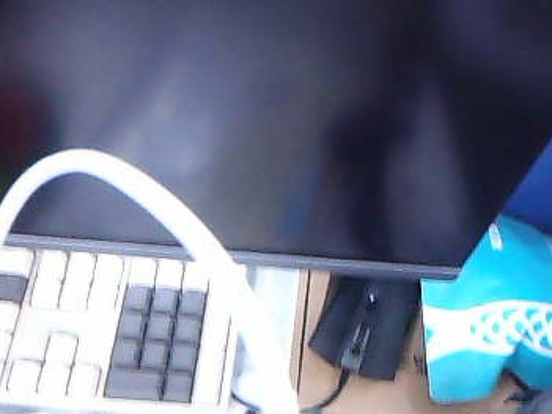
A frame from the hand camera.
> Give the 3D distance separating the spot at [442, 238] and the spot at [493, 365].
about 0.181 m
> Looking at this photo, is the spot at [486, 104] or the spot at [493, 365] farther from where the picture was taken?
the spot at [493, 365]
> Work out how far the spot at [403, 164] is from the camera's viewpoint.
about 0.319 m
> Work out how far the spot at [423, 151] is from the camera's viewpoint.
about 0.310 m
> From the camera's point of view, which is nearer: the spot at [442, 238] or the spot at [294, 96]?
the spot at [294, 96]
> Estimate the distance that separates the spot at [486, 104] and the spot at [76, 362].
about 0.355 m
